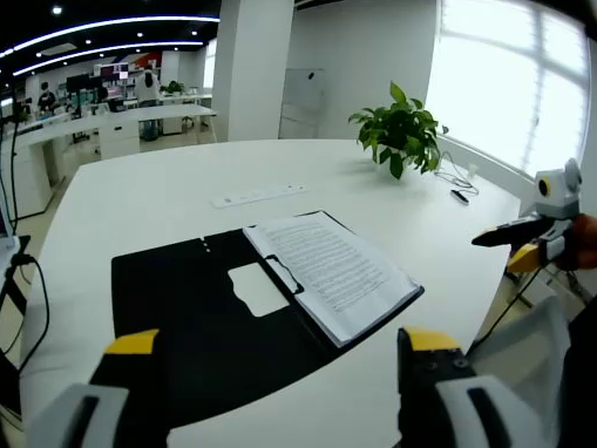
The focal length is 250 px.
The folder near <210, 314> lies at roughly 0.31 metres from the camera.
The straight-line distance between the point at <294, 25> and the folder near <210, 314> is 4.34 metres.
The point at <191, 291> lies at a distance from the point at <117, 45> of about 7.57 metres.
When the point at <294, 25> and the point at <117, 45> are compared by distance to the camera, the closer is the point at <294, 25>.
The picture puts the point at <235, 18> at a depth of 2.04 metres.
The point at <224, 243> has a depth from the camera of 0.46 metres.
